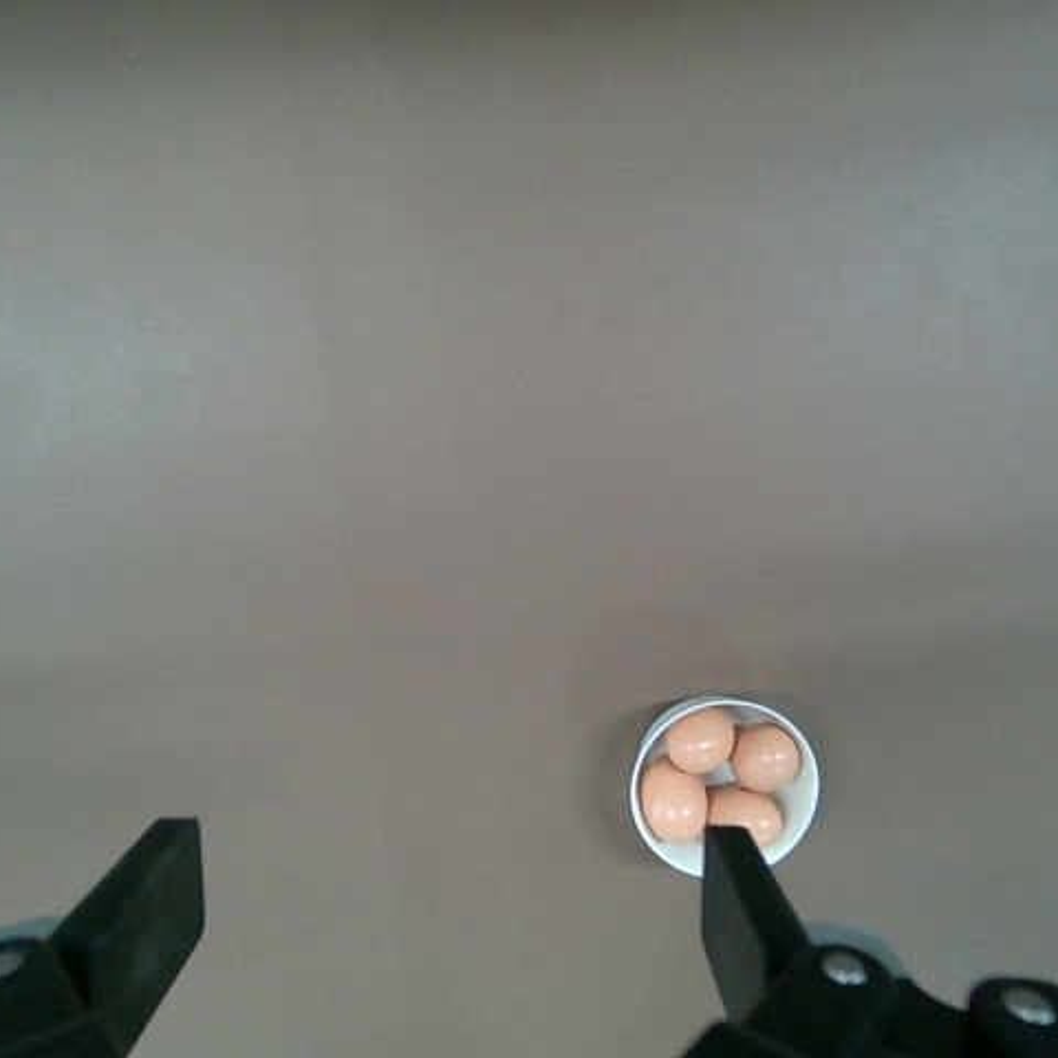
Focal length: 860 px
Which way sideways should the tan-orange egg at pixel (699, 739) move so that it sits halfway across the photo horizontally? Left.
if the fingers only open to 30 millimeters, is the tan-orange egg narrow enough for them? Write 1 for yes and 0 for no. 0
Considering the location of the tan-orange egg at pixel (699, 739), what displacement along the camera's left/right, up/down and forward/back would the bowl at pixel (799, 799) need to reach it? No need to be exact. 68 millimeters left, 44 millimeters up, 20 millimeters back.
